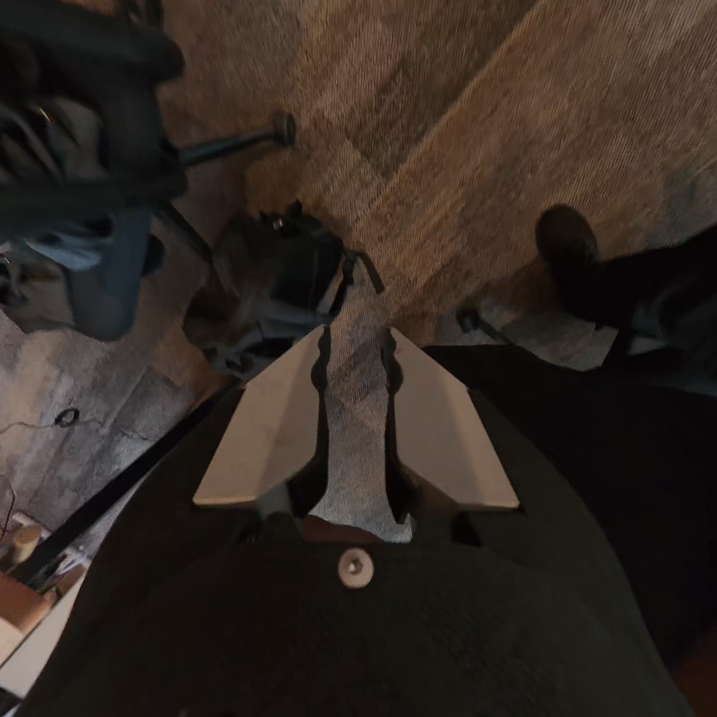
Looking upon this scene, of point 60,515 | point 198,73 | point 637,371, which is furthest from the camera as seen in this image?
point 60,515

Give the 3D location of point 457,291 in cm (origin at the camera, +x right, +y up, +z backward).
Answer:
(28.0, 19.0, -85.1)

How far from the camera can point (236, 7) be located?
679mm

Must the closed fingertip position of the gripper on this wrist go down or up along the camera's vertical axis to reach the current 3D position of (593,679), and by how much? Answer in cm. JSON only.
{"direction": "down", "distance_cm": 5.7}

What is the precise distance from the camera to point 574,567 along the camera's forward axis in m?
0.053

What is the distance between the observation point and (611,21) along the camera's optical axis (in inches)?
23.63

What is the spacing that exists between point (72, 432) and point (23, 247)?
4.220 ft

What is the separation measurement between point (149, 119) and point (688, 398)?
0.680m

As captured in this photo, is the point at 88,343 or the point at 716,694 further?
the point at 88,343

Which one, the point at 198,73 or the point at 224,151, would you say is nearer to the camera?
the point at 224,151

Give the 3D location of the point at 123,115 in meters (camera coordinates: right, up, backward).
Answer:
(-0.310, 0.321, -0.396)

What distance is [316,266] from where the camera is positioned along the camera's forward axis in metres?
0.666

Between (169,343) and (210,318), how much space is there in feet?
2.094

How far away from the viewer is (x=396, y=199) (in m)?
0.783

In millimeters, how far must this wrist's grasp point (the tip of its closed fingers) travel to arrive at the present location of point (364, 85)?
828

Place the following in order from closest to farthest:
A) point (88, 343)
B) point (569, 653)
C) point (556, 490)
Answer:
point (569, 653)
point (556, 490)
point (88, 343)

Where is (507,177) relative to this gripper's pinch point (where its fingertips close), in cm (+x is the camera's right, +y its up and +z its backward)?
(36.0, 42.2, -57.6)

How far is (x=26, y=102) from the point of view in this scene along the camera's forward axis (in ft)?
1.144

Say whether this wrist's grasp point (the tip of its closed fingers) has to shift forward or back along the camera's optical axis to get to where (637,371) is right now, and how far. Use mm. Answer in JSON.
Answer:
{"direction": "forward", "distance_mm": 314}

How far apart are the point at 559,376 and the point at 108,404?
155.0 cm

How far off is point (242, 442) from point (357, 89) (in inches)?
35.66

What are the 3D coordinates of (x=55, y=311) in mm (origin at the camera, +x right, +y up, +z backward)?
(-511, 79, -507)

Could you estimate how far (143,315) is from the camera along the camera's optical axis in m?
1.040

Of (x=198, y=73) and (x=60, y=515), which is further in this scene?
(x=60, y=515)

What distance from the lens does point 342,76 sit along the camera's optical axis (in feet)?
2.295

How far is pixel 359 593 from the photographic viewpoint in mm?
47

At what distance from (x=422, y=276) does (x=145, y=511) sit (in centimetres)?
86.1
